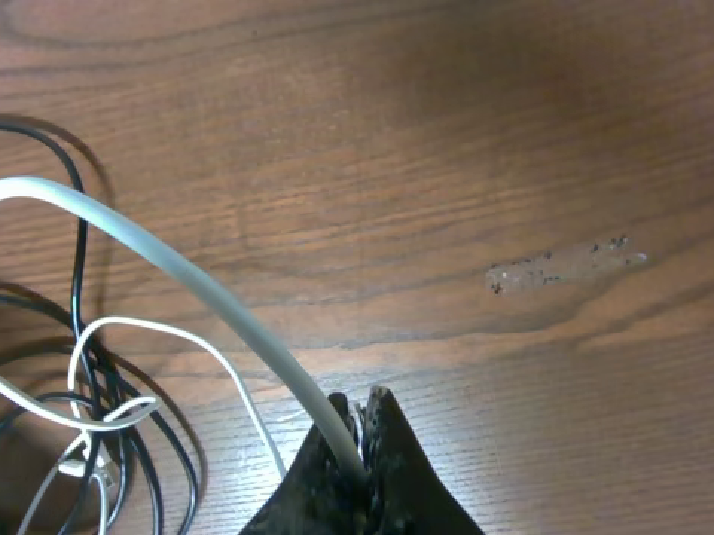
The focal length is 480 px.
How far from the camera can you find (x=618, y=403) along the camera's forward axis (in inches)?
10.12

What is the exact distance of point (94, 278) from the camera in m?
0.277

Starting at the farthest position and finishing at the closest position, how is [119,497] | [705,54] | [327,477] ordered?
[119,497] > [705,54] > [327,477]

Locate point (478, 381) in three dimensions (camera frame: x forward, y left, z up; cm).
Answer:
(26.2, -6.5, -6.1)

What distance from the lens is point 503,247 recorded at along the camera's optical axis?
259 mm

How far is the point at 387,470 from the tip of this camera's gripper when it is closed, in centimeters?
3.0

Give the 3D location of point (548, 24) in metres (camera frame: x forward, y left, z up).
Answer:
(0.254, -0.101, 0.129)

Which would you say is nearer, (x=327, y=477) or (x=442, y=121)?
(x=327, y=477)

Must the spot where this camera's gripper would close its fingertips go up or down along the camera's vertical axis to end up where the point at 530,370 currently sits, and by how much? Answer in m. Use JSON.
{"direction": "down", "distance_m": 0.021}

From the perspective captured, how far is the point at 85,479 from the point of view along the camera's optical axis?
27.9 cm

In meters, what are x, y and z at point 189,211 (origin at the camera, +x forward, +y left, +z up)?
(0.272, 0.095, 0.032)

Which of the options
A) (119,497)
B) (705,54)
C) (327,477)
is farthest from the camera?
(119,497)

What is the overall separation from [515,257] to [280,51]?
0.562 feet

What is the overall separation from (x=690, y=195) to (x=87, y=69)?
1.114 feet

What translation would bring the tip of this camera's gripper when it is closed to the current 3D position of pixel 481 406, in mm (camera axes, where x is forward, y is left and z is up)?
(168, -69, -41)

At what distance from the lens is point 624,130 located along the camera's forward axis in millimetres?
253

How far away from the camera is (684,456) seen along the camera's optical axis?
255mm

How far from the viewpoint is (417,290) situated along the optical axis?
26.3 centimetres

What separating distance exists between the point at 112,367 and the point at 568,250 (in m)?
0.264

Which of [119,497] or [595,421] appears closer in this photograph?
[595,421]

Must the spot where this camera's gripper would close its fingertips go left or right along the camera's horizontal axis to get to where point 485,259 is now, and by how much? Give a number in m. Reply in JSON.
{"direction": "right", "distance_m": 0.071}

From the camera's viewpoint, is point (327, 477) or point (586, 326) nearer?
point (327, 477)

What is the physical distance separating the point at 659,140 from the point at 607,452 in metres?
0.167

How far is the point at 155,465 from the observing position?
0.911 ft

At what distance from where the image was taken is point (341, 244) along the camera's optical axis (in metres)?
0.266

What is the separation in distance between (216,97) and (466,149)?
0.142 m

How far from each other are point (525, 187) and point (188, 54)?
20.2 centimetres
